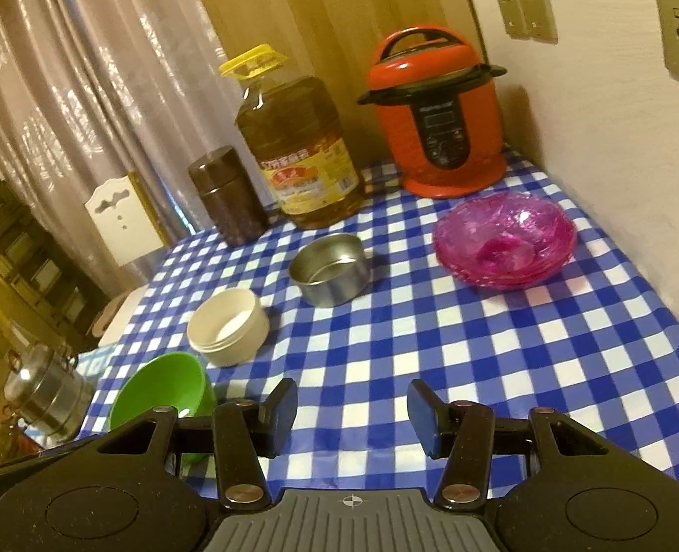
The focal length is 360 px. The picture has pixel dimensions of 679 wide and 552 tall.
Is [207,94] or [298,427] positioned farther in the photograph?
[207,94]

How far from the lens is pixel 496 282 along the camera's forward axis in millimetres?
374

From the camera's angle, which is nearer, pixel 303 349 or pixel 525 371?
pixel 525 371

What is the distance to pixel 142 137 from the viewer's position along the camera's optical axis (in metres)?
1.527

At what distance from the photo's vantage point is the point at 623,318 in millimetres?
308

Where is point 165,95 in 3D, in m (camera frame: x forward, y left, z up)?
(1.437, 0.814, 0.854)

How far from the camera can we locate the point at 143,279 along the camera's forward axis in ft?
6.582

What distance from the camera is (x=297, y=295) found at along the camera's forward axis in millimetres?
552

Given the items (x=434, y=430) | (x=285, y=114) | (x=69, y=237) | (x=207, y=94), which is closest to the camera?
(x=434, y=430)

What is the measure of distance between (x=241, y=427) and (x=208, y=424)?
0.012m

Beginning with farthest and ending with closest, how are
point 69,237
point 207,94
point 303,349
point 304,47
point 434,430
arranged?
point 69,237 > point 207,94 > point 304,47 > point 303,349 > point 434,430

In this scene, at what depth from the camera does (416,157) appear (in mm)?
580

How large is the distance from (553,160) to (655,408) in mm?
447

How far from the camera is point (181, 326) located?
0.604m

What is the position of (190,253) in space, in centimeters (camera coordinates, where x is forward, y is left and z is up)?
(82.6, 35.3, 5.6)

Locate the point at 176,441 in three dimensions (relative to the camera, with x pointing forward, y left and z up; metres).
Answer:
(0.079, 0.041, -0.041)

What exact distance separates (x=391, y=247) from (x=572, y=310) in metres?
0.290

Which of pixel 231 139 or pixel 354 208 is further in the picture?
pixel 231 139

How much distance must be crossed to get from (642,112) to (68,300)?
2.726 meters

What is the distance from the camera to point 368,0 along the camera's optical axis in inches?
22.72

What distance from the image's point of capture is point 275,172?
621 mm

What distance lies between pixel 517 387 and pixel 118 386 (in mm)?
602

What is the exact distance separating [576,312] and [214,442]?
39.4 centimetres
